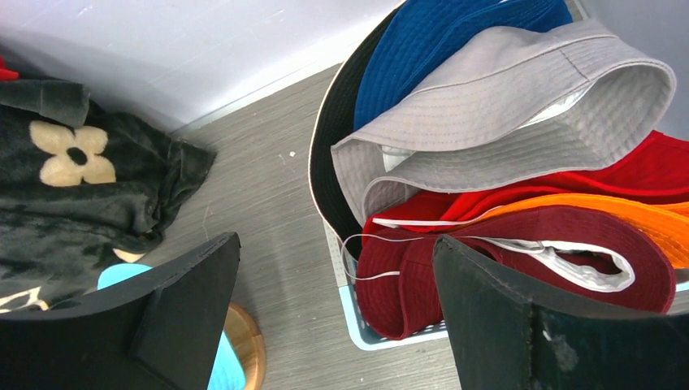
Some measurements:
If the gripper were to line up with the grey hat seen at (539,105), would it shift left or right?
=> right
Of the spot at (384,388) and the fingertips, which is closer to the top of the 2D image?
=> the fingertips
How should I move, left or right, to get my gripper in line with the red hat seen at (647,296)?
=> right
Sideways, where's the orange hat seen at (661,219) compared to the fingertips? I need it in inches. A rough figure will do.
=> right by 8 in
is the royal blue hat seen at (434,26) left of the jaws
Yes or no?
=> no
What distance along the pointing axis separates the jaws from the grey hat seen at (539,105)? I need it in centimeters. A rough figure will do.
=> 10 cm
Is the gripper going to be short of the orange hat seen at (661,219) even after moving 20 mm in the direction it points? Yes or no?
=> yes
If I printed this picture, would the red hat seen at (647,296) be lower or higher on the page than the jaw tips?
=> lower
